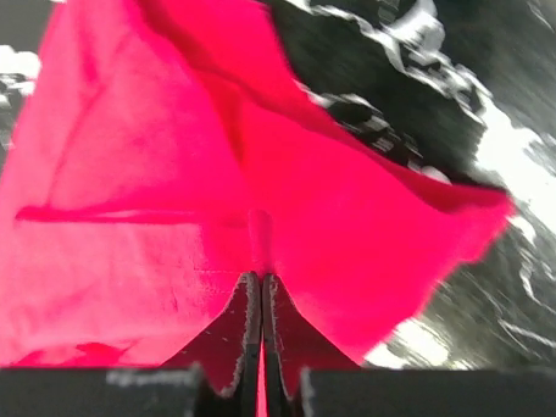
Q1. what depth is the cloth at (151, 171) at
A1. Approx. 0.241 metres

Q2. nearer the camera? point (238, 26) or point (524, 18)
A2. Point (524, 18)

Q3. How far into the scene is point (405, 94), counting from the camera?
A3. Approx. 0.207 metres

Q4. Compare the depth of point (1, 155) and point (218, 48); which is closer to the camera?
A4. Point (218, 48)

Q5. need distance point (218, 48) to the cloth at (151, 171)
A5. Approx. 0.069 metres

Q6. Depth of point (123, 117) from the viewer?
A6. Approx. 0.238 metres

